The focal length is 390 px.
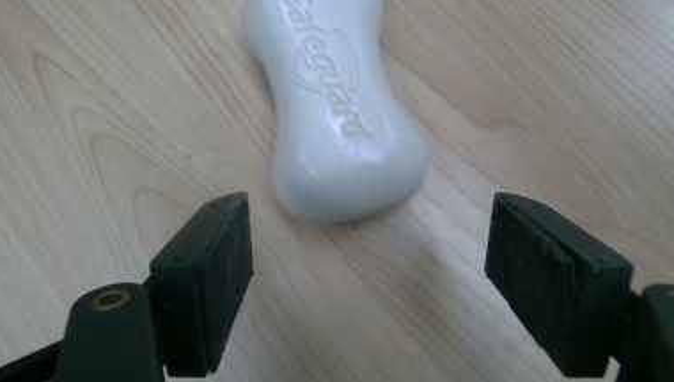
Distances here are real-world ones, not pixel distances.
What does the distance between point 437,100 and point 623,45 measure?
7.7 centimetres

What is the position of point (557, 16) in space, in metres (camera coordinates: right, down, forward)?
(0.089, -0.070, 0.155)

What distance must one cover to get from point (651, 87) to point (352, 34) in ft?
0.39

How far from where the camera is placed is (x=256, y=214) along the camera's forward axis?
0.479 ft

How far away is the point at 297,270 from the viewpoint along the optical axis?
0.14m

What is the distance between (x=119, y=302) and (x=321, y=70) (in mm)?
88

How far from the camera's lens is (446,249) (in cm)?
14.0

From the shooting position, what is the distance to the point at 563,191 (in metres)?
0.14

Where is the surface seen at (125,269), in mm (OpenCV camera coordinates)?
(-80, 29, 144)

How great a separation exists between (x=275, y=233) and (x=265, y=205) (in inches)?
0.46

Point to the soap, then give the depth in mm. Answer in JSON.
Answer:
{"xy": [337, 111], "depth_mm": 121}

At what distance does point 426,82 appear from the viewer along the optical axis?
0.500 feet

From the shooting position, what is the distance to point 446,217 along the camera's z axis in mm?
142

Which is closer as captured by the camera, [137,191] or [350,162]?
[350,162]

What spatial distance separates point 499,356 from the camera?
0.13 meters

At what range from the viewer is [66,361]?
2.05 inches

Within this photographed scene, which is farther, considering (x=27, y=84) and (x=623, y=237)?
(x=27, y=84)
